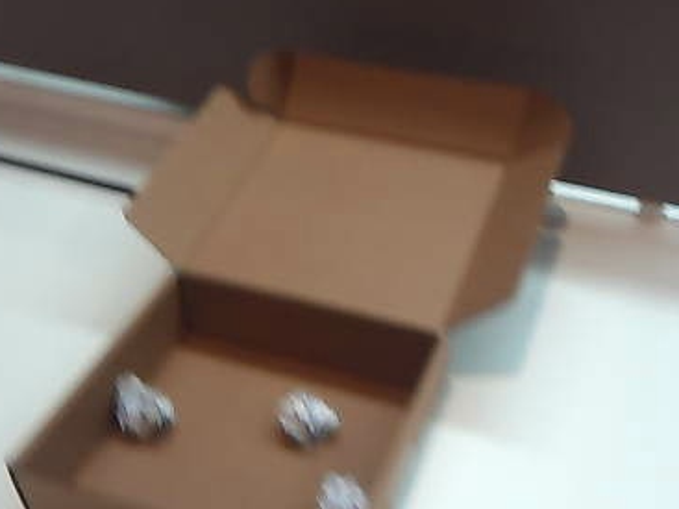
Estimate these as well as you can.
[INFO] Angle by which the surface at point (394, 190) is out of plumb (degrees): 83
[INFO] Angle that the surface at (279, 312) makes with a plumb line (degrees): 4
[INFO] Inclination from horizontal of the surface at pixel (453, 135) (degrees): 52
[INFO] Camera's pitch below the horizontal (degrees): 39
